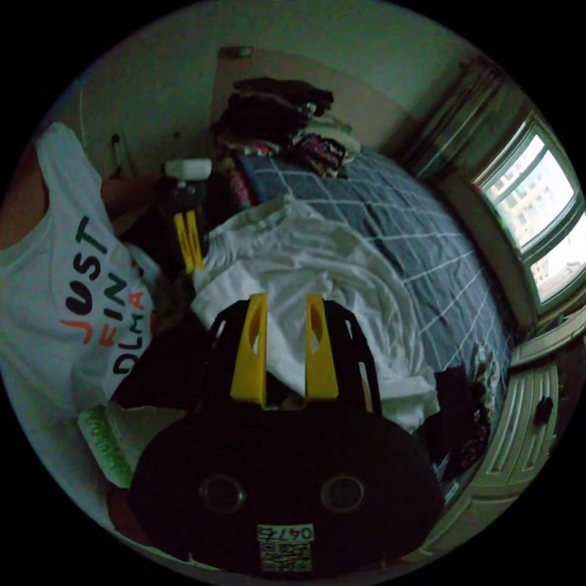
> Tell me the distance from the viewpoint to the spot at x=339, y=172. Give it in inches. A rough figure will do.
34 inches
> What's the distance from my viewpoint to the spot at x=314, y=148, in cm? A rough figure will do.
74 centimetres
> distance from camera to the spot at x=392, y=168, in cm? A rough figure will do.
139 centimetres
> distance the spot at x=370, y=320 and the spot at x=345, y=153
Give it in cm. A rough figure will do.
105 centimetres
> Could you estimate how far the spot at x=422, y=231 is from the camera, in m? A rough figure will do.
0.96 metres
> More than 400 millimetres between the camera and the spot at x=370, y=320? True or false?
true
